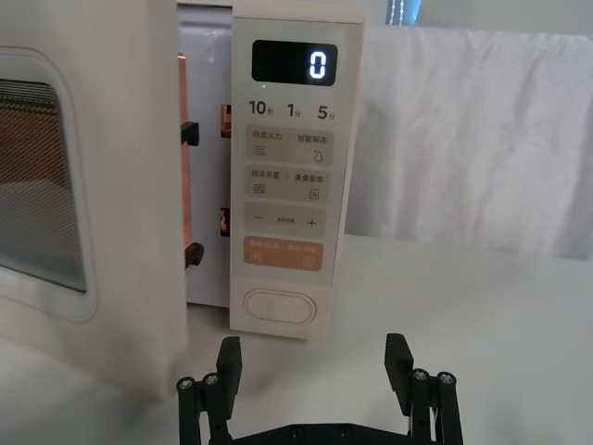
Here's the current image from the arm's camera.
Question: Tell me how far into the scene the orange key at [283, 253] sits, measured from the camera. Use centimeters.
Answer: 26.9 cm

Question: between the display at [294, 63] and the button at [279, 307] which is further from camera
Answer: The button

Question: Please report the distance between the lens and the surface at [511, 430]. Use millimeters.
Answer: 246 mm

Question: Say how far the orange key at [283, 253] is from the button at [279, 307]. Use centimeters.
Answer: 4.7 cm

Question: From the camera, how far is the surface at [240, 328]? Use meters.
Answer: 0.299 m

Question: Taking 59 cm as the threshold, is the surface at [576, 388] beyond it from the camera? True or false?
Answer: False

